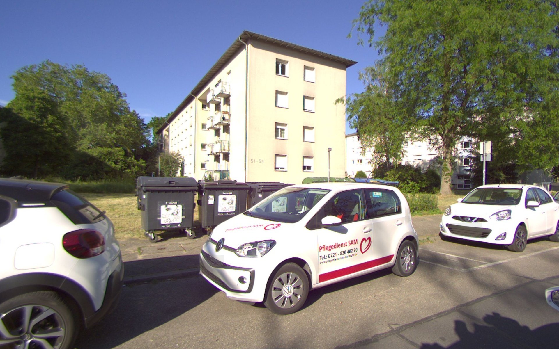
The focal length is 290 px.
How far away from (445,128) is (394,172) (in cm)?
774

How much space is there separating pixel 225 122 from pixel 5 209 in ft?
90.2

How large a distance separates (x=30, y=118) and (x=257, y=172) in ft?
97.1

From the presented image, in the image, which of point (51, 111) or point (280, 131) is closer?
point (280, 131)

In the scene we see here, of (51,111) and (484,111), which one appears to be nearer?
(484,111)

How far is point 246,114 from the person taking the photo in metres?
24.2

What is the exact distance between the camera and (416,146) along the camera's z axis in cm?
5395

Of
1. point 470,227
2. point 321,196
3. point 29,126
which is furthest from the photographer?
point 29,126

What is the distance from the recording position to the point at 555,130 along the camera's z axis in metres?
16.5

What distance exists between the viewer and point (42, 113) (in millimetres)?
35961

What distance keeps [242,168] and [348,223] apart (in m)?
21.1

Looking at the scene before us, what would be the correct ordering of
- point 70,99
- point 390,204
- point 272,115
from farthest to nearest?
point 70,99 > point 272,115 > point 390,204

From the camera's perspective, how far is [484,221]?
21.7 ft

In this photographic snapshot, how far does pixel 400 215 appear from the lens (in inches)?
184

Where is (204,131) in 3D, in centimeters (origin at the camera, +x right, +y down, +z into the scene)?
(-1092, -618, 4082)

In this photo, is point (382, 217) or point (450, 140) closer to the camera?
point (382, 217)

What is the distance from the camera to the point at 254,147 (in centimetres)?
2462

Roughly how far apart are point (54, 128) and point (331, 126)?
1376 inches

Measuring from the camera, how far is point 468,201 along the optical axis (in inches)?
292

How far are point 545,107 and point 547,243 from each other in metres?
12.8

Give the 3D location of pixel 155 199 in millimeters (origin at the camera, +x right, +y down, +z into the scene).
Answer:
(-2819, 495, 6428)

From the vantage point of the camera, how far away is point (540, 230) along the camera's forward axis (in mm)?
7507

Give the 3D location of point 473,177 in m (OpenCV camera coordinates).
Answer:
(26.64, 0.14, 39.84)
